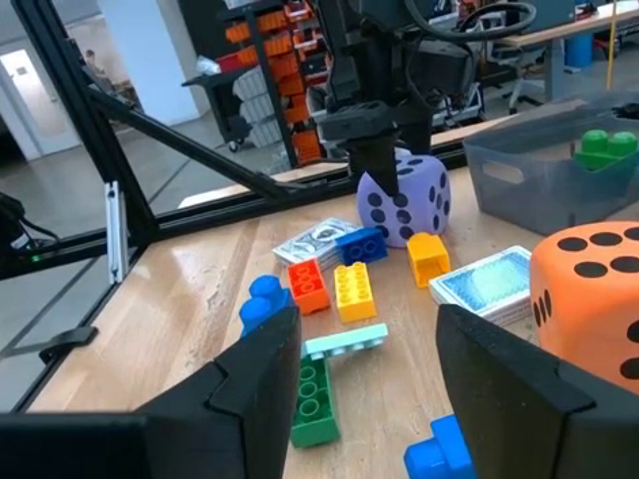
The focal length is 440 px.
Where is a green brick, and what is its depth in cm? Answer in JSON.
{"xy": [315, 419], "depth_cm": 28.1}
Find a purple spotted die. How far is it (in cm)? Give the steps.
Position in the image: (409, 215)
Endpoints: (360, 217), (449, 184)
Size in pixels = √((449 − 360)² + (217 − 184)²) = 95 px
Physical size ≈ 10.0 cm
Depth = focal length × physical size / size in pixels = 440 × 10.0 / 95 = 46.3 cm
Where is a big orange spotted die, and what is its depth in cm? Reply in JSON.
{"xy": [626, 293], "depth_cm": 22.8}
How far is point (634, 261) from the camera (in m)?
0.243
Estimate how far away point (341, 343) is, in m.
0.326
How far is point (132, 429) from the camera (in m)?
0.035
